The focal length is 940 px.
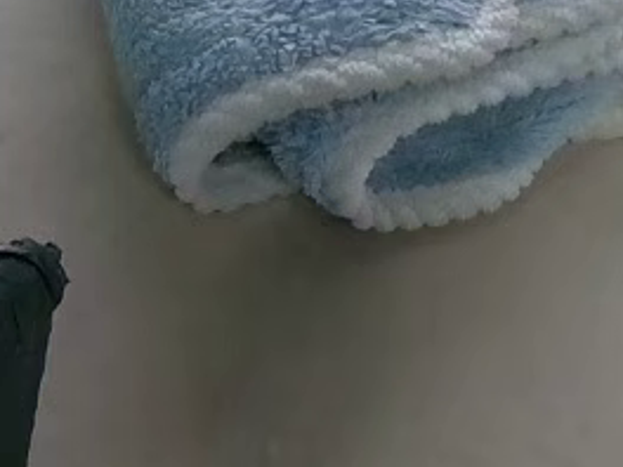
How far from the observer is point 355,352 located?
0.486ft

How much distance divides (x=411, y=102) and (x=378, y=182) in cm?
1.8

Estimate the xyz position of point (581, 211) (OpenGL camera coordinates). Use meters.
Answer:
(0.052, 0.004, -0.182)

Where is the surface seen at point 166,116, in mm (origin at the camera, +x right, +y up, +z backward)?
(-23, 19, -148)

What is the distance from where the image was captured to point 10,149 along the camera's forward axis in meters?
0.156

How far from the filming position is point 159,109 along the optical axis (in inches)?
5.87

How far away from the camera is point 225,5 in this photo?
0.151 meters

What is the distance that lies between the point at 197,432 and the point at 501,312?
5.8 cm

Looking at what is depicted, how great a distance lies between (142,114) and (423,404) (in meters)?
0.065

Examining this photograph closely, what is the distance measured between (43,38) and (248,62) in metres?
0.054

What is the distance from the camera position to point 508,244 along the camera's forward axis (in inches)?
6.75

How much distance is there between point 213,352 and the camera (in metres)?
0.141

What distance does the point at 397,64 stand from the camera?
143mm

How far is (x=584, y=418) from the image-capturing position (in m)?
0.150

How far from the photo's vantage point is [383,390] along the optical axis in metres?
0.145

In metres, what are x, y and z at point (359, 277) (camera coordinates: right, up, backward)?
(0.008, -0.007, -0.158)

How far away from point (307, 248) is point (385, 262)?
0.014 m
